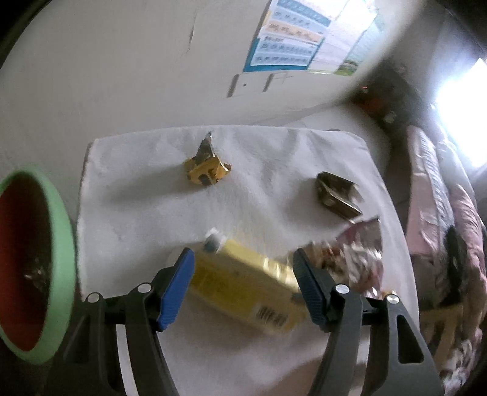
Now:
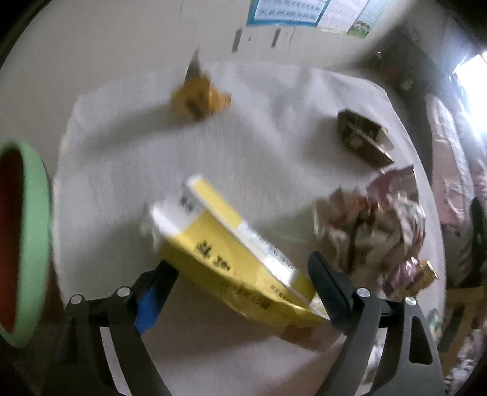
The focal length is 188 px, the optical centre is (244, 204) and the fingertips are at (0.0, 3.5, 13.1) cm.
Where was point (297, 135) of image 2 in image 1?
[282, 196]
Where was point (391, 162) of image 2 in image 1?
[360, 214]
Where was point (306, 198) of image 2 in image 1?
[285, 250]
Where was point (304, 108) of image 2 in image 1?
[289, 171]
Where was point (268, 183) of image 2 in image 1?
[257, 239]
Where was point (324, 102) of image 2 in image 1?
[306, 164]
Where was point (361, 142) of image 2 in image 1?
[333, 201]
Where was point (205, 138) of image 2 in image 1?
[210, 201]
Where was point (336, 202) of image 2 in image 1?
[307, 253]
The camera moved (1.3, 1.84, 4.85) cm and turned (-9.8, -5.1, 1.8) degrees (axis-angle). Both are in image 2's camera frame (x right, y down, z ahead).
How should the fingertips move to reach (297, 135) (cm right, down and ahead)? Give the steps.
Match in image 1: (282, 196)
Lens distortion: too large to triangulate
Estimated depth ≈ 16.5 cm
Right of the camera ≈ 5.1 cm
Down from the camera ≈ -6.6 cm
Offset = (right, down, depth) − fingertips = (5.1, -6.6, 16.5) − (0.0, 3.5, 13.1) = (5.1, -10.1, 3.4) cm
Between the fingers? no
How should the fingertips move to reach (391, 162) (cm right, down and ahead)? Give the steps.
Match in image 1: (360, 214)
Lens distortion: too large to triangulate
Estimated depth ≈ 16.5 cm
Right of the camera ≈ 17.3 cm
Down from the camera ≈ -5.0 cm
Offset = (right, down, depth) − fingertips = (17.3, -5.0, 16.5) − (0.0, 3.5, 13.1) = (17.3, -8.5, 3.4) cm
Between the fingers? no
